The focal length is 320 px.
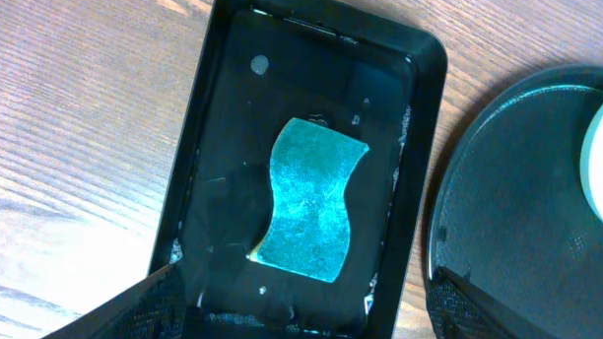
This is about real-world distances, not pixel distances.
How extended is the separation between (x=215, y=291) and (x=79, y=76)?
0.197 m

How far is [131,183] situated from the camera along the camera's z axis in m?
0.251

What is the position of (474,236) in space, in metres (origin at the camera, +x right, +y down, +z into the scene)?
(0.162, 0.062, 0.296)

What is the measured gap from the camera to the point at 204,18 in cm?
26.3

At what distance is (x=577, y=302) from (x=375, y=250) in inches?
8.88

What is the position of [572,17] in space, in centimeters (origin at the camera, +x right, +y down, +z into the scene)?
(28.2, -15.8, 32.6)

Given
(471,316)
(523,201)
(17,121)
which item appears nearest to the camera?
(471,316)

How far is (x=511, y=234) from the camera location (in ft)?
0.993

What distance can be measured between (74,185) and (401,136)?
27.0 centimetres

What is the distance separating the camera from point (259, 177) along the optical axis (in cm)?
26.4

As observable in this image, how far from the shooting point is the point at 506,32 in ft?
1.024

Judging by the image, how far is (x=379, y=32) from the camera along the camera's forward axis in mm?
275

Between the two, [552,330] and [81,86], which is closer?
[81,86]

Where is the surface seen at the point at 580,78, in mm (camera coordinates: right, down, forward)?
(279, -91, 313)

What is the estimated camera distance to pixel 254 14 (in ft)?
0.873

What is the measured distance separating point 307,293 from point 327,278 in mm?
34

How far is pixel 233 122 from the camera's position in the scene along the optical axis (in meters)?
0.261

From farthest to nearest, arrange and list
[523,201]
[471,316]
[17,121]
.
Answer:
[523,201]
[17,121]
[471,316]

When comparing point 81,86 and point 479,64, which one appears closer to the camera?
point 81,86

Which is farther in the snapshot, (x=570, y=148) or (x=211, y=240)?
(x=570, y=148)

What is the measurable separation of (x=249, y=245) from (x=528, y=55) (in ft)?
1.076

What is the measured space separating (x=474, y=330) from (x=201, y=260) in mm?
223

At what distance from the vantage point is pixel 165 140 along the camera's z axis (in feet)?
0.839
